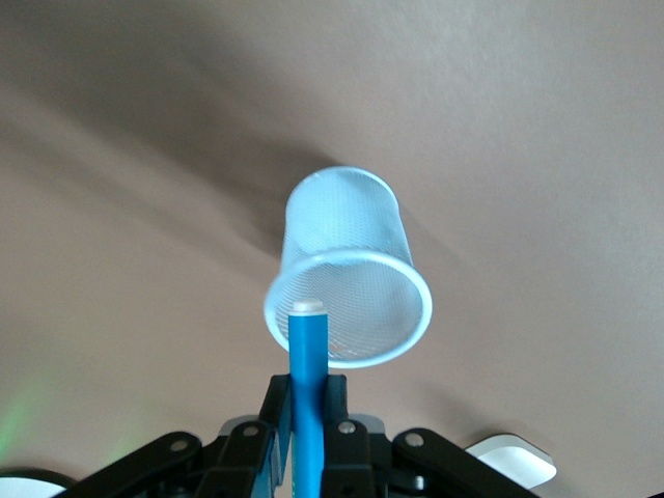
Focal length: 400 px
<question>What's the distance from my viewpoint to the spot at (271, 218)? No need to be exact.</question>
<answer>About 29 cm from the camera.</answer>
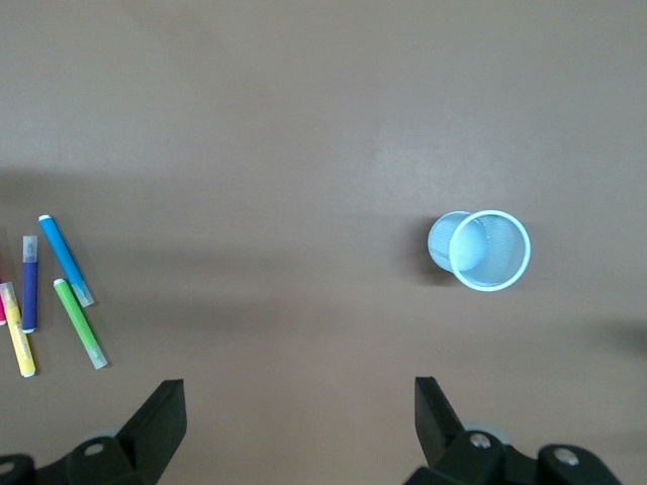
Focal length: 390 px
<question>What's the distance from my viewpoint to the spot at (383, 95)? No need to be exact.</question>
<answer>About 50 cm from the camera.</answer>
